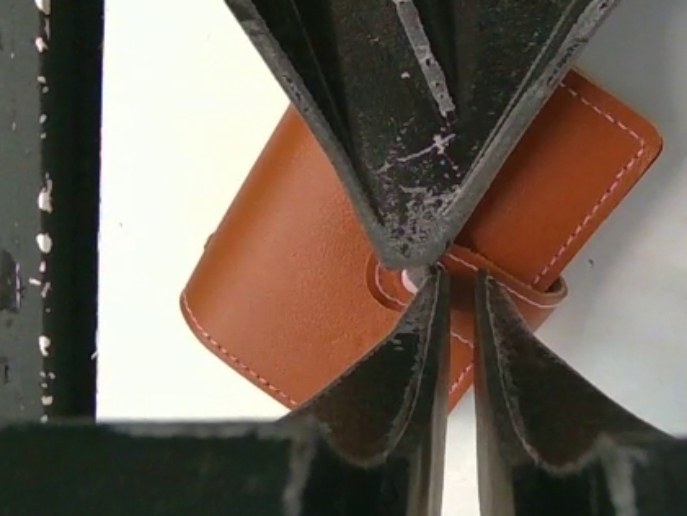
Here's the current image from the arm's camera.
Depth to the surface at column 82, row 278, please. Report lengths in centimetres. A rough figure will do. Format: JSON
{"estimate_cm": 22}
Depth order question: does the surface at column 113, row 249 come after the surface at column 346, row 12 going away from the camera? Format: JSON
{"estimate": true}
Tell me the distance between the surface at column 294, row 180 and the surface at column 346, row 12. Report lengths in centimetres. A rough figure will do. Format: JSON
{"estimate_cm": 5}
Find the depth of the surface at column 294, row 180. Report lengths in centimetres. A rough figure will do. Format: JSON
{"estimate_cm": 16}
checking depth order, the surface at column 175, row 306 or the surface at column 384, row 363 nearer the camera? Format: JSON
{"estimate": "surface at column 384, row 363"}
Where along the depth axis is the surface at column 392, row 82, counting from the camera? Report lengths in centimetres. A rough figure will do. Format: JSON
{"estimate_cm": 11}
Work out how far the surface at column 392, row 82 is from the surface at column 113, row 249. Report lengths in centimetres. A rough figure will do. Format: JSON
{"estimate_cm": 12}
